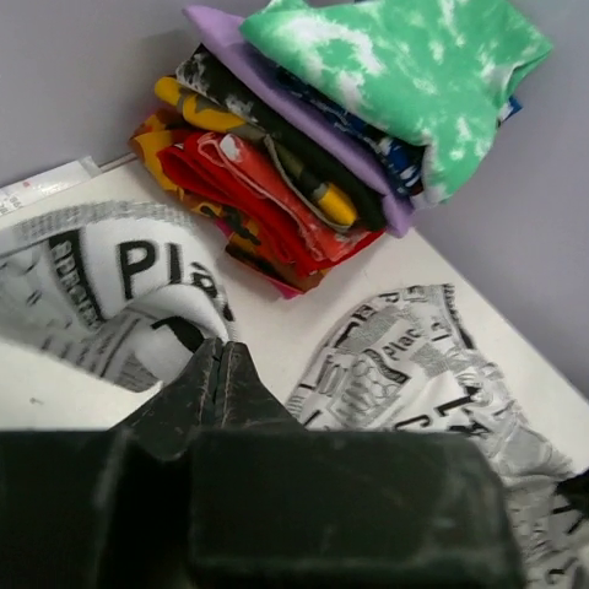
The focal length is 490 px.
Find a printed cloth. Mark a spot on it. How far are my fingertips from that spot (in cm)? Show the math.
Where the fingertips would meet: at (232, 348), depth ≈ 14.9 cm
Printed cloth: at (201, 73), depth ≈ 46.1 cm
Ahead = object depth - fingertip depth = 46.1 - 14.9 = 31.2 cm
Right of the fingertips ≈ -4.1 cm
Down from the fingertips ≈ -22.6 cm
Distance = √(ahead² + right² + down²) = √(31.2² + (-4.1)² + (-22.6)²) = 38.7 cm
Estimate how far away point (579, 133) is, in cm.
63.2
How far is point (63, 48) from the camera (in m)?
0.406
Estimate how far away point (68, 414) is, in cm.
40.4
